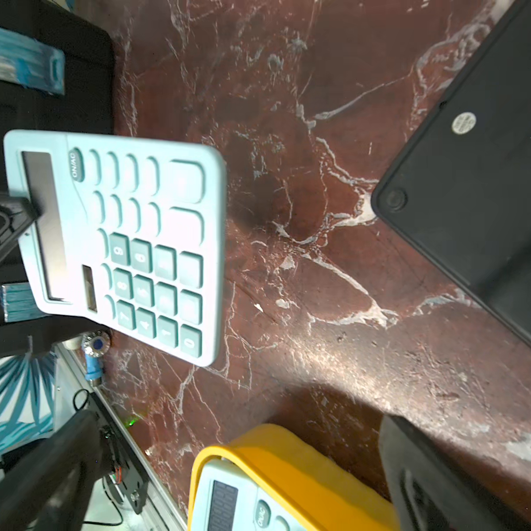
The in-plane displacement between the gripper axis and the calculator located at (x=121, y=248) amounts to 7.0 centimeters left and 1.6 centimeters up.
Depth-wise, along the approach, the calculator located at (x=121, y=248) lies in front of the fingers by 9.8 centimeters.
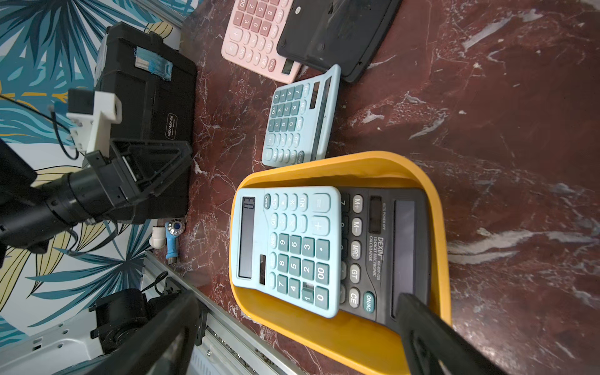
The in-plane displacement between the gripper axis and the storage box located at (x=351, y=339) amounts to 5.1 centimeters right and 11.9 centimeters down.
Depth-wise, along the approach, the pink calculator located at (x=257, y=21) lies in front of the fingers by 34.5 centimeters.
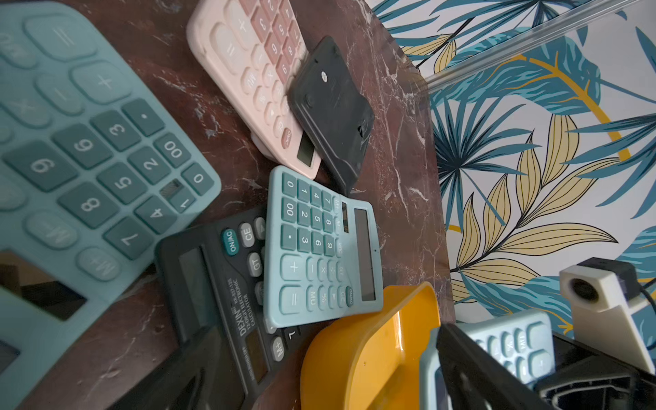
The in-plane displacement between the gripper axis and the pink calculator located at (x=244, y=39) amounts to 5.3 centimeters left and 11.0 centimeters up.
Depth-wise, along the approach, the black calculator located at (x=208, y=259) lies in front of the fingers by 5.1 centimeters.
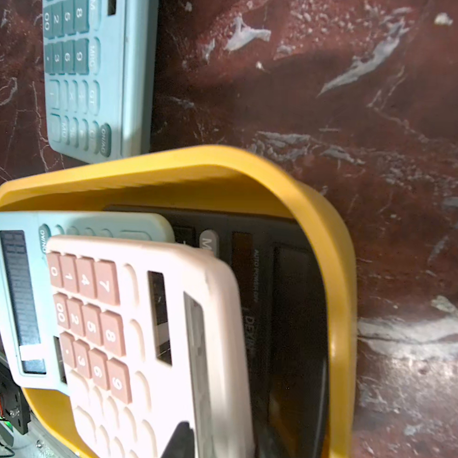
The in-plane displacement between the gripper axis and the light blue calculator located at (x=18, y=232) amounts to 13.2 centimeters left and 1.3 centimeters up.
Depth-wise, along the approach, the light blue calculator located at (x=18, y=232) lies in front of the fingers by 12.6 centimeters.
